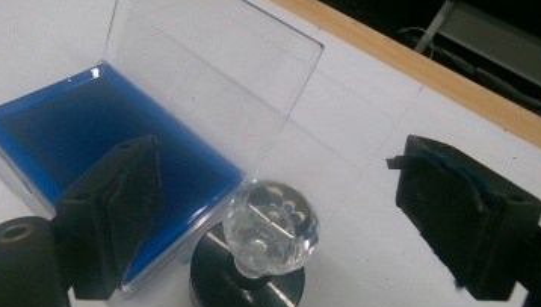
From where the picture was taken, pixel (118, 221) is about 2.7 inches away.
Measured from the camera, the farther of pixel (248, 265) and pixel (141, 186) is pixel (248, 265).
From the viewpoint of this photo, pixel (139, 153) is 3.2 inches away.
From the lens, pixel (517, 0) is about 49.7 inches away.
